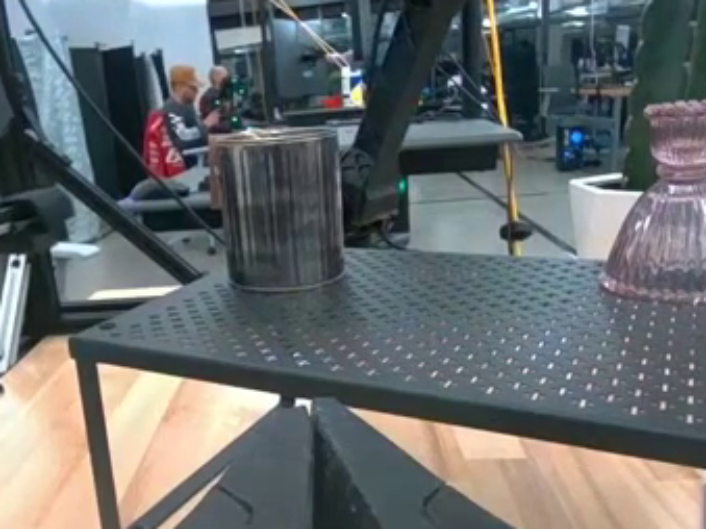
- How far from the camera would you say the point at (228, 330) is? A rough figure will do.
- 342 millimetres
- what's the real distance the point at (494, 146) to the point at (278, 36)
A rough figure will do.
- 2498 millimetres
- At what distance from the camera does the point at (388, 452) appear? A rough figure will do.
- 83 millimetres
